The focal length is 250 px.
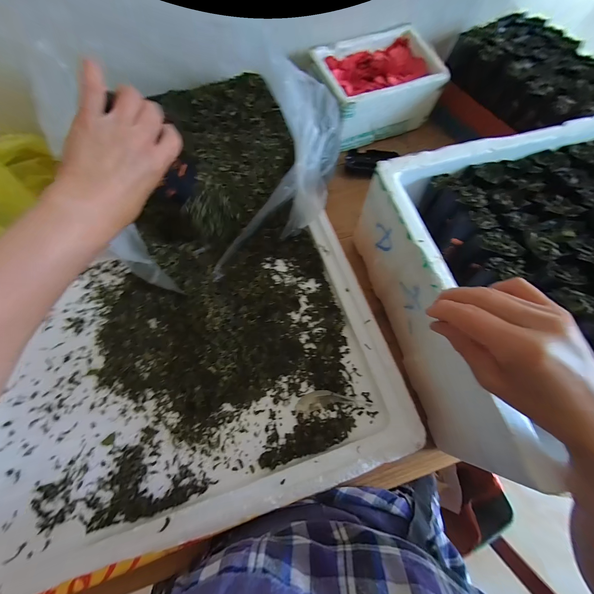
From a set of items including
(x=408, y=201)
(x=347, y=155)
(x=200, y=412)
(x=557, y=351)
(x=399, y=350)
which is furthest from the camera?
(x=347, y=155)

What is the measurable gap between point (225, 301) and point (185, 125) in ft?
1.107

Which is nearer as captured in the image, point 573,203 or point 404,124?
point 573,203

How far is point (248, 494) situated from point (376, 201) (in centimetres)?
39.9

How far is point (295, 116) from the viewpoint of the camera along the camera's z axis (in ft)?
1.060

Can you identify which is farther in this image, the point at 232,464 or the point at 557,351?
the point at 232,464

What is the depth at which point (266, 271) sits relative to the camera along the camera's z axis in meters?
0.428

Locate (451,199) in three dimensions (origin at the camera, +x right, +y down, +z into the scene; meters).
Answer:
(0.196, -0.124, 0.322)

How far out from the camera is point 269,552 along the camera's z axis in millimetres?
203

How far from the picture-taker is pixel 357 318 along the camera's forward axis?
0.372 m

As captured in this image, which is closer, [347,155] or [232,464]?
[232,464]

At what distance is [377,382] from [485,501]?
21.59 inches

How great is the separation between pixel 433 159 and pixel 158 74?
492mm

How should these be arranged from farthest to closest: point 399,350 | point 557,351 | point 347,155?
point 347,155 → point 399,350 → point 557,351

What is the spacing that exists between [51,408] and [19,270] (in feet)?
0.948

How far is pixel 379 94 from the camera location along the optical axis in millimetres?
456

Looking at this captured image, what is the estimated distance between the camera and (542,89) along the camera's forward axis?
1.358 ft

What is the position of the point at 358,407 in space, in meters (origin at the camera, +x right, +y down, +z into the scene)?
(0.085, 0.152, 0.350)

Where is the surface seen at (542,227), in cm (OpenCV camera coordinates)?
(29.9, -8.4, 31.0)

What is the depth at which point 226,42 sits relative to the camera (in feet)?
1.528

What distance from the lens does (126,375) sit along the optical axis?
364 millimetres

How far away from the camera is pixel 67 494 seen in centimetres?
31.2

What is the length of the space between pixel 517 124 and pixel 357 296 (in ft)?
1.558
